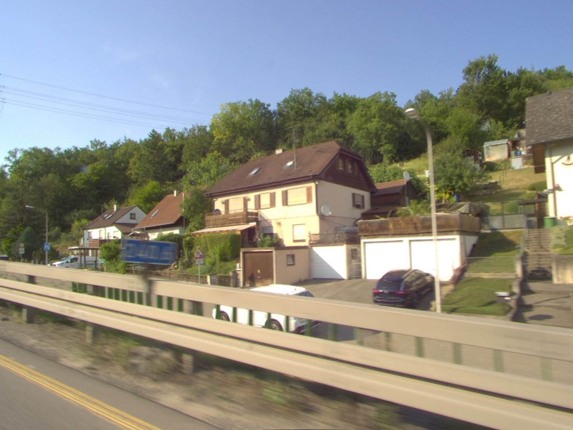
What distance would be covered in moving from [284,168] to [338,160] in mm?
4702

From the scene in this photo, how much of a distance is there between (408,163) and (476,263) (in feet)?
150

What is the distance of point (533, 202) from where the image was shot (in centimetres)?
2698

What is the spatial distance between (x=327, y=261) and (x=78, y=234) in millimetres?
60395

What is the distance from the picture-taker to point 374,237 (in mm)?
22091

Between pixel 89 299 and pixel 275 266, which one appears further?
pixel 275 266

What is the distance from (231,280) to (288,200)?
26.0 ft

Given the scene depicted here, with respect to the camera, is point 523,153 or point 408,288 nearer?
point 408,288

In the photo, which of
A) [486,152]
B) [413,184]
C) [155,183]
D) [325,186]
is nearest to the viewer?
[325,186]

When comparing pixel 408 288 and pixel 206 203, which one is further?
pixel 206 203

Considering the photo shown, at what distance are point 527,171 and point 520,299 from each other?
3108 cm

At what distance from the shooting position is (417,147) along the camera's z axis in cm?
6336

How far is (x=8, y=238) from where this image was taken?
5435 centimetres

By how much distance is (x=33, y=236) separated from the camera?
5227cm

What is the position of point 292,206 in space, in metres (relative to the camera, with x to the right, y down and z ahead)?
(0.52, -0.62, 27.78)

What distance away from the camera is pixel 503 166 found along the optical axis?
140ft

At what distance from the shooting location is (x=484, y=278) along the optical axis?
17.0 m

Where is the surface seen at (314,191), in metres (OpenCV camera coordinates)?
(2.15, -1.74, 26.59)

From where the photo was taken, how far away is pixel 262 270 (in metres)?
22.8

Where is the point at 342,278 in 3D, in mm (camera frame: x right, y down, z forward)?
(3778, 4087, 23270)

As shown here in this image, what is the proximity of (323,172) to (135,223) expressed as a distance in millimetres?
38998

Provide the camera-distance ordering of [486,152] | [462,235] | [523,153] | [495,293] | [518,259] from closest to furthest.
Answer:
[495,293]
[518,259]
[462,235]
[523,153]
[486,152]

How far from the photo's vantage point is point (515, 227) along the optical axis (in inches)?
890
